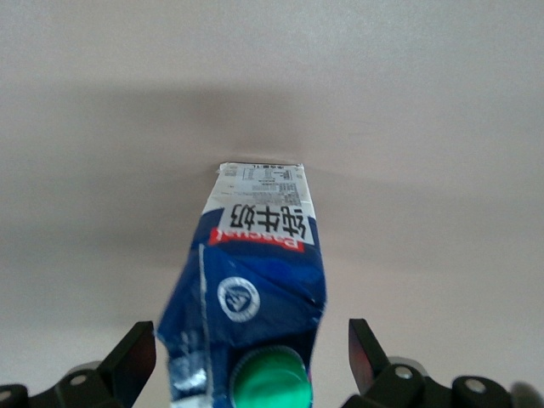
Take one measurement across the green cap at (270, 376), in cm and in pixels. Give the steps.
Actual size ≈ 2.9 cm
Edges: (232, 376), (307, 376)
Apparent size = 307 - 232 = 75 px
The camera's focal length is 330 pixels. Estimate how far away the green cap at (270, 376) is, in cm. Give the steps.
Depth = focal length * actual size / apparent size = 330 * 2.9 / 75 = 12.8 cm
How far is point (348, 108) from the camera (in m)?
0.28
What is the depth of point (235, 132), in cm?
28.4
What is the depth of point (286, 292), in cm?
13.8
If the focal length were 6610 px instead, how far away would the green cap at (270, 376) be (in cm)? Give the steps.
Depth = focal length * actual size / apparent size = 6610 * 2.9 / 75 = 255.6 cm
